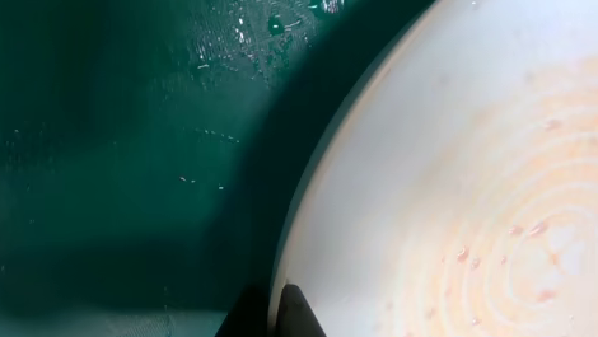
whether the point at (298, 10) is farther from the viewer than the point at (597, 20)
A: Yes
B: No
B
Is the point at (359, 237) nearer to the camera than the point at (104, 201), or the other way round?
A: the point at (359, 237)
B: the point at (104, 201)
B
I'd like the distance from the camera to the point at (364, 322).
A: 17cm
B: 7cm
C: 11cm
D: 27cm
C
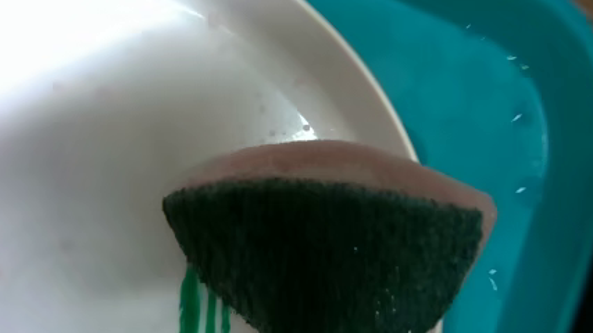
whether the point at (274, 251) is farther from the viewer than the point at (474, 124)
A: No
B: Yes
A
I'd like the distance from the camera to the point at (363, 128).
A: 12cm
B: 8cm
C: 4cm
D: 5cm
A
